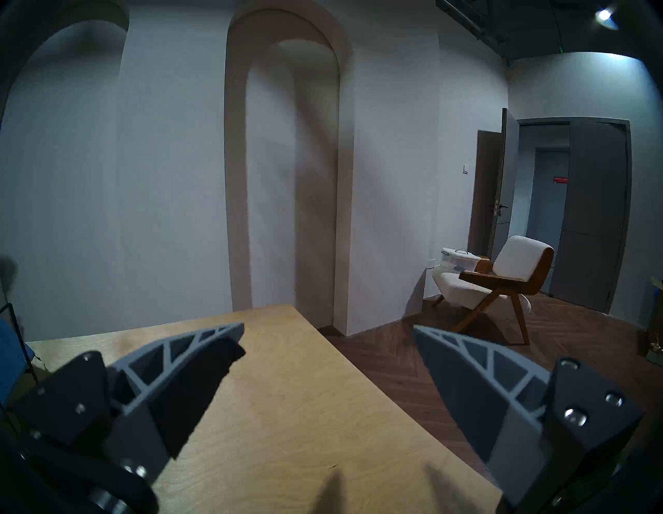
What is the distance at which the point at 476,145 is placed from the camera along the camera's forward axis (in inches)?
102.03

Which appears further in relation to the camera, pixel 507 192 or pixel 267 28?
pixel 507 192

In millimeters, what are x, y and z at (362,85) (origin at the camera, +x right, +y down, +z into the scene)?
(221, -1094, 1505)

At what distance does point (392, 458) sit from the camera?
23.9 centimetres

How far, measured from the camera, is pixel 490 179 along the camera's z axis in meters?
2.794

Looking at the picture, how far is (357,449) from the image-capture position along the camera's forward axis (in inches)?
9.93

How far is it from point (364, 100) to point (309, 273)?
1.214m

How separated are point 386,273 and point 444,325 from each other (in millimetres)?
707

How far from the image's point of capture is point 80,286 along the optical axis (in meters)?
1.100

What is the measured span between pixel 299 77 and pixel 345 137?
1.543 ft

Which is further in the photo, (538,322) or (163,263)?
(538,322)

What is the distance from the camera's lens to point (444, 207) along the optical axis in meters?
2.484

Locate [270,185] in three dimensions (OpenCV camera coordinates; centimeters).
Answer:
(-35.4, -43.8, 153.8)

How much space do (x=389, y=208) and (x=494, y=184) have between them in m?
1.932

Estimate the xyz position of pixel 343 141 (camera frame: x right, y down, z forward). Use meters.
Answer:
(0.101, -0.770, 1.648)

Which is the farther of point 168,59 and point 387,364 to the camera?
point 387,364

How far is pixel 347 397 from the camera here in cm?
33.0

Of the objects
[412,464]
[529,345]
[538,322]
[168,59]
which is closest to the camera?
[412,464]

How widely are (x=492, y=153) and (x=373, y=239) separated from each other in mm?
2166

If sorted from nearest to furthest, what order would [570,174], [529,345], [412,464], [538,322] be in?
1. [412,464]
2. [529,345]
3. [538,322]
4. [570,174]

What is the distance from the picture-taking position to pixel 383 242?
1867mm

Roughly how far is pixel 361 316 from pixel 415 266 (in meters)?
0.651

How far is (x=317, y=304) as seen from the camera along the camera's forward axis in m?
1.908
